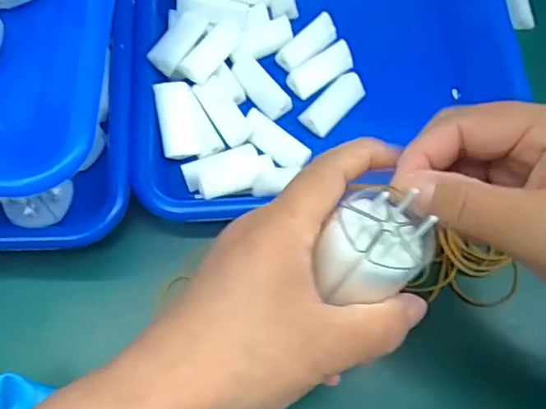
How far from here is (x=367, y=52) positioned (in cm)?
38.0

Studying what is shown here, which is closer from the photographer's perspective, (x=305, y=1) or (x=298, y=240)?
(x=298, y=240)

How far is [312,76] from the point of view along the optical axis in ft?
1.191

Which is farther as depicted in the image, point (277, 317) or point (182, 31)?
point (182, 31)

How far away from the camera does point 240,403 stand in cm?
19.5

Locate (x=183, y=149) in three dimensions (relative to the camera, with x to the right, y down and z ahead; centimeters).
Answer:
(-5.4, -3.3, 33.1)

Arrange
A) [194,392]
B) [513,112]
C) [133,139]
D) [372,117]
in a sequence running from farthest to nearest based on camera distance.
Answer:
1. [372,117]
2. [133,139]
3. [513,112]
4. [194,392]

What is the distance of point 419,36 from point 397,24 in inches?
0.71

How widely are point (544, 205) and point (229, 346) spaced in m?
0.126

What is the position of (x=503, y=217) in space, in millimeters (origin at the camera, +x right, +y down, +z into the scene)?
(87, 5, 207)

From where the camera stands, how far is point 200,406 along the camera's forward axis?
19.1 cm

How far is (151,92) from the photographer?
0.331 m

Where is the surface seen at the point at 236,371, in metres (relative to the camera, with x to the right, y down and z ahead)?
(-0.013, 0.059, 0.194)

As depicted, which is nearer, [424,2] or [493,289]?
[493,289]

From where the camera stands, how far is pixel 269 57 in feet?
1.198

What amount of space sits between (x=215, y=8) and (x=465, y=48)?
0.561 ft

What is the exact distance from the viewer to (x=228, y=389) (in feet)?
0.632

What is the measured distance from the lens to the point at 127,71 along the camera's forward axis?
33.4cm

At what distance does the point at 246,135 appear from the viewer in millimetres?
340

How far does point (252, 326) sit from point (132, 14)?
0.786ft

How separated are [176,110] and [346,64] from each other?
4.68 inches

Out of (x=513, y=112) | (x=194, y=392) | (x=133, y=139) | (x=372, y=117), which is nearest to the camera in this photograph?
(x=194, y=392)

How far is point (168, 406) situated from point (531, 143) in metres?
0.166
